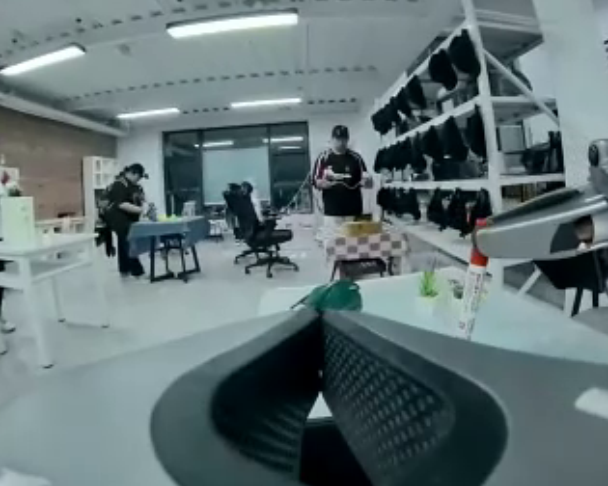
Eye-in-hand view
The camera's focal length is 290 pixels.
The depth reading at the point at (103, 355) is 5.9 ft.
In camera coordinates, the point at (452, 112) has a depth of 4.5 ft.
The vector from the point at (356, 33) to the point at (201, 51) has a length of 6.2 ft.
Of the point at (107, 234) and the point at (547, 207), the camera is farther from the point at (107, 234).
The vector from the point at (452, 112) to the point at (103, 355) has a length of 8.8 ft.
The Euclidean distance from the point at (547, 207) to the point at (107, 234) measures 13.5 ft.
